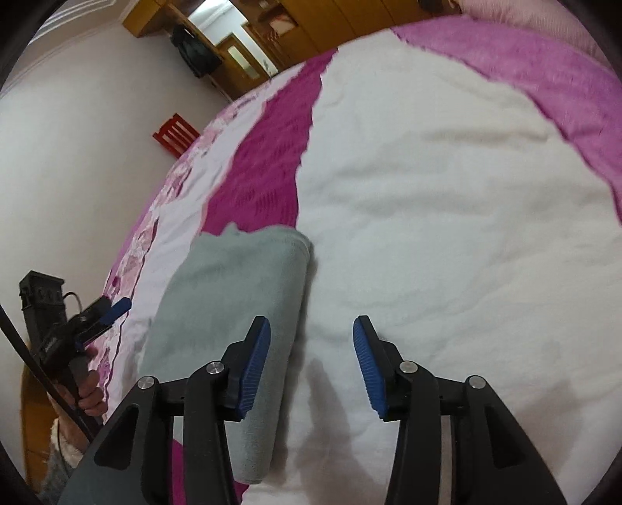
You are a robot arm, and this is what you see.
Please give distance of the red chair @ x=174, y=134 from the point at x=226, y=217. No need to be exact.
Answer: about 222 cm
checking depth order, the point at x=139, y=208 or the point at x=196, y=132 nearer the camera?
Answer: the point at x=139, y=208
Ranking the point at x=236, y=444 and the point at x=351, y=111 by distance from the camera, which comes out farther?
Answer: the point at x=351, y=111
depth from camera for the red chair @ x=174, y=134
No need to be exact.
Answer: about 179 cm
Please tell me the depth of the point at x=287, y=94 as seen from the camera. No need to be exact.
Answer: about 56 cm
